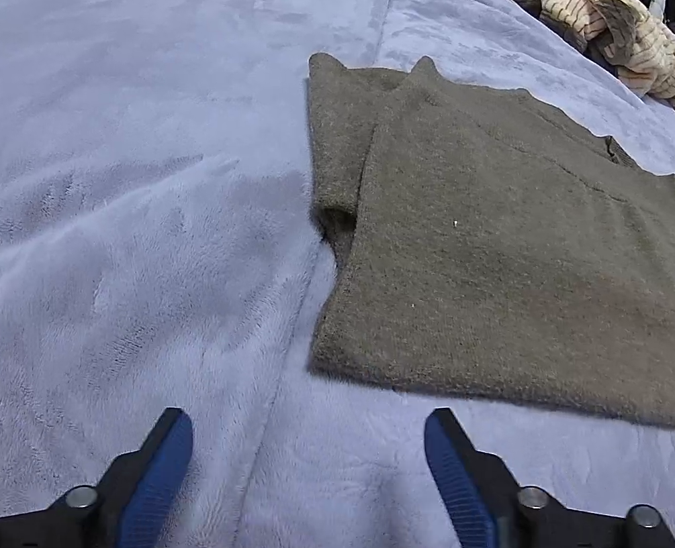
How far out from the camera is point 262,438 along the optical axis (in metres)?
0.15

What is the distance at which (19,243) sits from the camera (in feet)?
0.51

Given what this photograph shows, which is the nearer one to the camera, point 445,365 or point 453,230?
point 445,365

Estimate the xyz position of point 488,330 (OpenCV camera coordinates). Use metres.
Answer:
(0.073, 0.026, 0.189)

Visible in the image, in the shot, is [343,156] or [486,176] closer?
[343,156]

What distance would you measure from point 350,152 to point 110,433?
0.18 meters

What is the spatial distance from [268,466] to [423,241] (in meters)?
0.13

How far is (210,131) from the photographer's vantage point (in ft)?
0.78

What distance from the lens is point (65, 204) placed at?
17.6 cm

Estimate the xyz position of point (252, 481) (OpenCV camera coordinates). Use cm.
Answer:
(-3.0, 7.6, 13.7)

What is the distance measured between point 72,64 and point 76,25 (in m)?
0.07

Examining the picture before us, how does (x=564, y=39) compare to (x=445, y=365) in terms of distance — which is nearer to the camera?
(x=445, y=365)

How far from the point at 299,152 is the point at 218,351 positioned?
0.12 meters

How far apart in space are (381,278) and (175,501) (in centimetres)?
12.8

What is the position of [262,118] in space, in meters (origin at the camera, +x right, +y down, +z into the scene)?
(-0.047, -0.102, 0.255)

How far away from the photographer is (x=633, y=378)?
0.638 feet

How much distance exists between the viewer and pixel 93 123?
0.21 m

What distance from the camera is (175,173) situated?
0.21 metres

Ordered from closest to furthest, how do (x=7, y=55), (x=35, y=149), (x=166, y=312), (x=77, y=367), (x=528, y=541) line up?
(x=528, y=541), (x=77, y=367), (x=166, y=312), (x=35, y=149), (x=7, y=55)

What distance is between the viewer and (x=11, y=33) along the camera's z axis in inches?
9.51

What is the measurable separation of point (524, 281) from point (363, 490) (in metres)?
0.14

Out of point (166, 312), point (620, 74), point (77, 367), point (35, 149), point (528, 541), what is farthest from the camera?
point (620, 74)

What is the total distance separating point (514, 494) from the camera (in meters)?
0.07
